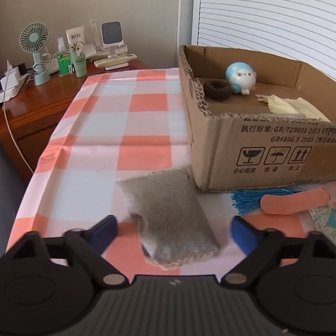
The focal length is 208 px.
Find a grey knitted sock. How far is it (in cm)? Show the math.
Location: (171, 211)
Edge pixels: (138, 230), (201, 205)
Apparent span = sqrt((201 - 138)^2 + (230 - 205)^2) = 68 px
True span: about 4.9 cm
Distance from the camera = focal length * true span / apparent span = 208 * 4.9 / 68 = 15.0 cm
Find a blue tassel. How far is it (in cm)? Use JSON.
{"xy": [249, 201], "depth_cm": 17.1}
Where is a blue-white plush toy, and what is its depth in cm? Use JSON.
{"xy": [241, 78], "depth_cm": 26.9}
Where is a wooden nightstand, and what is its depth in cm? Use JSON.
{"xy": [38, 105], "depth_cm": 42.0}
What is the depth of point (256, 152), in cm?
14.7
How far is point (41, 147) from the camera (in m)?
0.470
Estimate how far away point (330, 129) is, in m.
0.134
